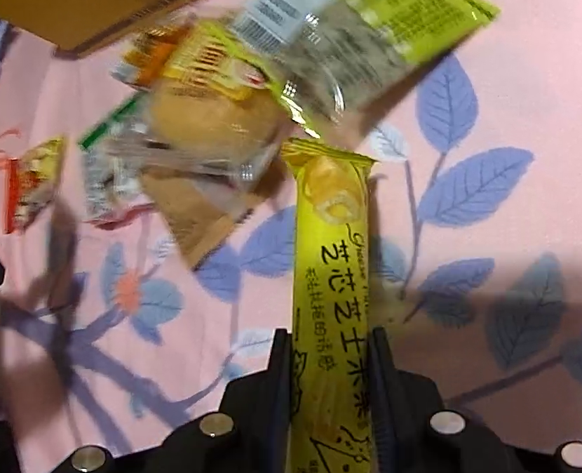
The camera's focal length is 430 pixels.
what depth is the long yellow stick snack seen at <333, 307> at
I'd say 4.7 inches.
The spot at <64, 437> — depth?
The depth is 10.3 inches.
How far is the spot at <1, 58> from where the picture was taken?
It's 17.4 inches away.
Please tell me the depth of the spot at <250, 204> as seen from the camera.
About 8.0 inches.
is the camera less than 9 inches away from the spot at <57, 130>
nope
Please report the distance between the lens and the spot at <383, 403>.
Close to 3.4 inches.
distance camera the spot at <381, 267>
The spot at <381, 267> sits about 6.5 inches away.
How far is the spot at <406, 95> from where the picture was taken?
It's roughly 6.7 inches from the lens.
